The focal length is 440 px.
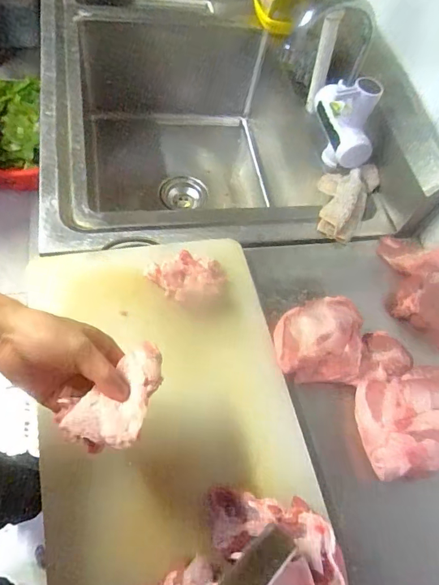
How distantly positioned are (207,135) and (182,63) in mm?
202

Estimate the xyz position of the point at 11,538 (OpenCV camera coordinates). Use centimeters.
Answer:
(-49.1, 57.9, 104.1)

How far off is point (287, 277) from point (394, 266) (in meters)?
0.17

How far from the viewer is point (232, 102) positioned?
1142 millimetres

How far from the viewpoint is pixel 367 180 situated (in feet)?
2.43

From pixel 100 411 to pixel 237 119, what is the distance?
3.120 feet

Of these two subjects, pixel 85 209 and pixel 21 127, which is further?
pixel 21 127

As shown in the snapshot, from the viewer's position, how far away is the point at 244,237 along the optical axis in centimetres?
66.7

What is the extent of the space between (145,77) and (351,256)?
0.83 metres

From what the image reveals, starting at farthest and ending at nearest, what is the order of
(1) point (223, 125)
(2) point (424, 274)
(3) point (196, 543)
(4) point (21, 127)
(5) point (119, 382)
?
(4) point (21, 127)
(1) point (223, 125)
(2) point (424, 274)
(3) point (196, 543)
(5) point (119, 382)

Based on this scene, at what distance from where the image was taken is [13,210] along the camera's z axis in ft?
5.01

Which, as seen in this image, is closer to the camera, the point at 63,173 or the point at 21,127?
the point at 63,173

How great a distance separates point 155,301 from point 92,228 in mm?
165

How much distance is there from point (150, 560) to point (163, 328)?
0.818ft

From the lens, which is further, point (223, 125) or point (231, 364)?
point (223, 125)

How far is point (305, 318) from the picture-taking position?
572mm

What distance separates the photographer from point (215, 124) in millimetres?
1132

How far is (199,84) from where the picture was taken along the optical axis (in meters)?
1.16

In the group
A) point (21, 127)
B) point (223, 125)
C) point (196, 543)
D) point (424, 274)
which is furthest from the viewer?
point (21, 127)

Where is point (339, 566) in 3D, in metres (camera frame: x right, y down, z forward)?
(0.111, 0.253, 0.409)

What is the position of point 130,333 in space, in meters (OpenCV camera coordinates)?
(-0.110, 0.051, 0.549)

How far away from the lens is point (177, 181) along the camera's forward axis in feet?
3.35

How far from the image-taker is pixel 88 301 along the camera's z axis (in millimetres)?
559
